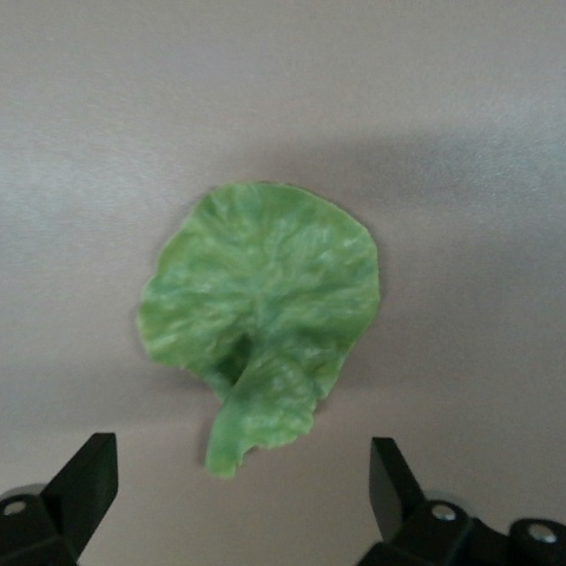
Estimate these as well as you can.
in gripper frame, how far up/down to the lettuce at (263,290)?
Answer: up by 5.6 cm
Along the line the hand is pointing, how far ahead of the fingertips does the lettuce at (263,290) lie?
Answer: ~6.3 cm
